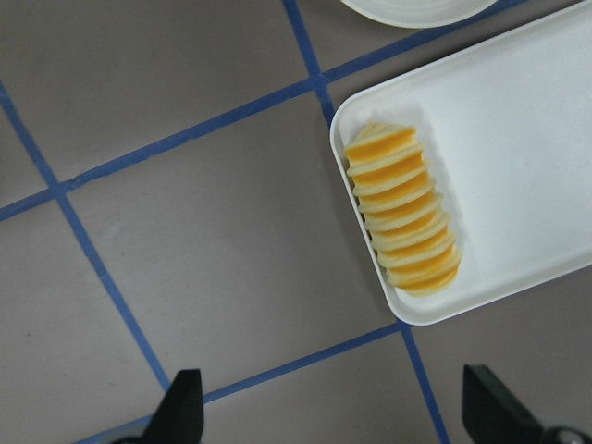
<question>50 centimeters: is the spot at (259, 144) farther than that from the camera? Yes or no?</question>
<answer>no</answer>
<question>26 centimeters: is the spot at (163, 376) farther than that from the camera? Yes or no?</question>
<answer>yes</answer>
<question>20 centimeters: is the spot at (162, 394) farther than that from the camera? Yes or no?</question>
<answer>yes</answer>
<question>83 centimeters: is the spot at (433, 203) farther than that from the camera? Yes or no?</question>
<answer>no</answer>
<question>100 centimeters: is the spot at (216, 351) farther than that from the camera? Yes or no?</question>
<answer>no</answer>
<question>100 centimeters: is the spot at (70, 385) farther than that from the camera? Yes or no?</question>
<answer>no</answer>
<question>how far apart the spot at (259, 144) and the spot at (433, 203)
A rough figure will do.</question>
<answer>15 centimeters</answer>
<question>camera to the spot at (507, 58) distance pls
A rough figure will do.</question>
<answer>35 centimeters</answer>
